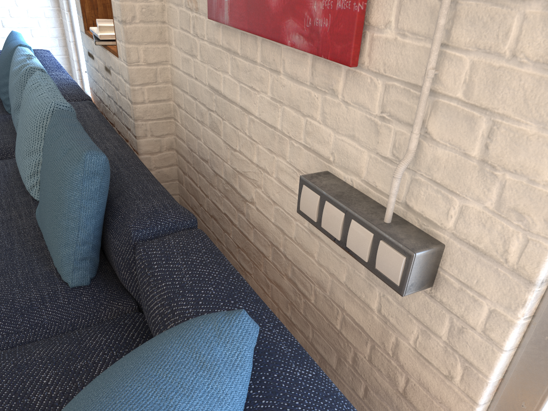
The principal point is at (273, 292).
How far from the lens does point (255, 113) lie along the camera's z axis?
55.8 inches

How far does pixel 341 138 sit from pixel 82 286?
2.96 feet

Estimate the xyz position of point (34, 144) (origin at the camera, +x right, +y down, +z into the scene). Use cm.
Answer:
(-94, -58, 183)

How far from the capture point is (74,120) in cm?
160

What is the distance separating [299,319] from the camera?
59.1 inches

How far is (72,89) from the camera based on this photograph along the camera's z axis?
96.8 inches

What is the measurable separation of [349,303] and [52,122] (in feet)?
3.84

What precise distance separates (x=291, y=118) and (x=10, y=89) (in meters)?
1.98

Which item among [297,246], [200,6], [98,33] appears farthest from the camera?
[98,33]

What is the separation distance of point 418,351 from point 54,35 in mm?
4357

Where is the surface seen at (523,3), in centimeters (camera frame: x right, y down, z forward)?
(35, -41, 65)

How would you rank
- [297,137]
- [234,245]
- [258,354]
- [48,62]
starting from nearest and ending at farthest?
1. [258,354]
2. [297,137]
3. [234,245]
4. [48,62]

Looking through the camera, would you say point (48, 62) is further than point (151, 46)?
Yes

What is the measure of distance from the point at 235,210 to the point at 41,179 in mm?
660

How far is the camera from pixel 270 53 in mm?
1256

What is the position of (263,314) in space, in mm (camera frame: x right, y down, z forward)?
(-25, 50, 1047)

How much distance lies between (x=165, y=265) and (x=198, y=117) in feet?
2.87

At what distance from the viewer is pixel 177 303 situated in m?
1.09

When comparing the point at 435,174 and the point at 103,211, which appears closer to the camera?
the point at 435,174

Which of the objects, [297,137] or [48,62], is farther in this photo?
[48,62]

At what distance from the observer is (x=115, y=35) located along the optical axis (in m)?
1.93

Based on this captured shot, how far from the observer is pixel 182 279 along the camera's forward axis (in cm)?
115

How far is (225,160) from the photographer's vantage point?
1698mm
